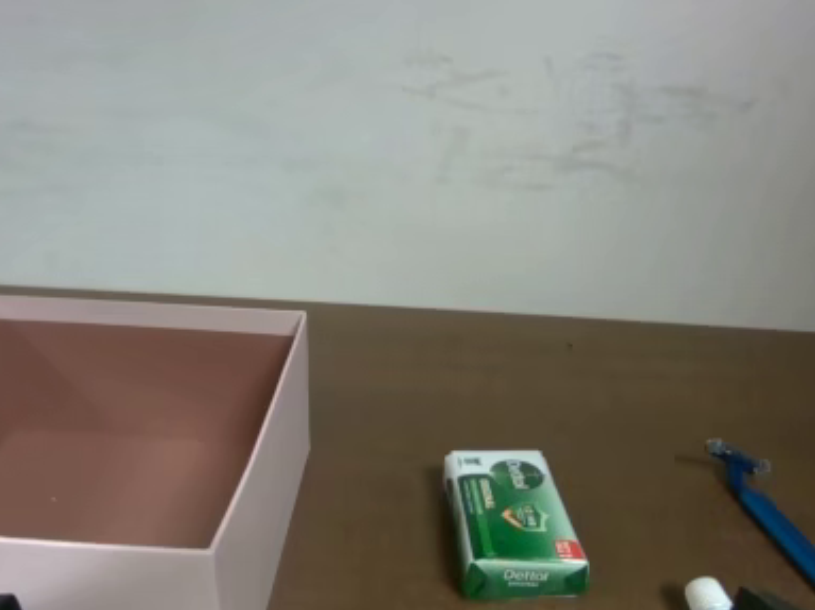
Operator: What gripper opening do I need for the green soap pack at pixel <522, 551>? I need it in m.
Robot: About 0.06m.
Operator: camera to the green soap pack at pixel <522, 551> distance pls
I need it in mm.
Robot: Somewhere near 315mm.
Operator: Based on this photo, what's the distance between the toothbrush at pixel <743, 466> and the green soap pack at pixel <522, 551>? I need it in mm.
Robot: About 180mm.
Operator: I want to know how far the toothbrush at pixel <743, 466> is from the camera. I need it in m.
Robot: Roughly 0.41m.
